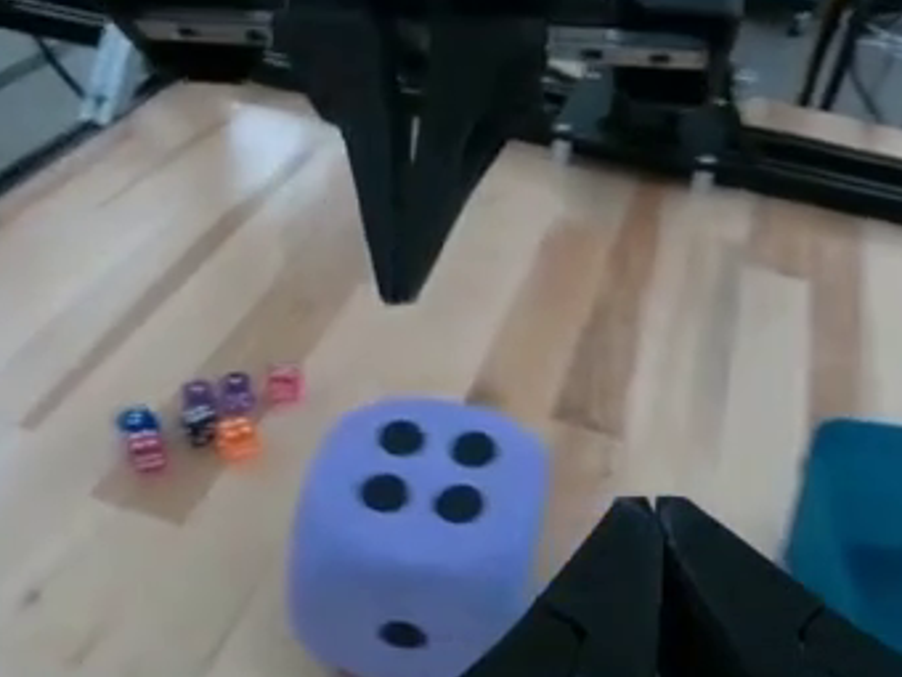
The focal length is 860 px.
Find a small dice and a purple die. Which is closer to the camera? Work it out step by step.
Small dice: at (285, 388), depth ≈ 42.0 cm
Purple die: at (420, 513), depth ≈ 28.3 cm
Compare the depths: 28.3 < 42.0
Closer: purple die
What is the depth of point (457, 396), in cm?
44.2
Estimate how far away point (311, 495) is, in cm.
28.3
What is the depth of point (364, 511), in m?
0.281
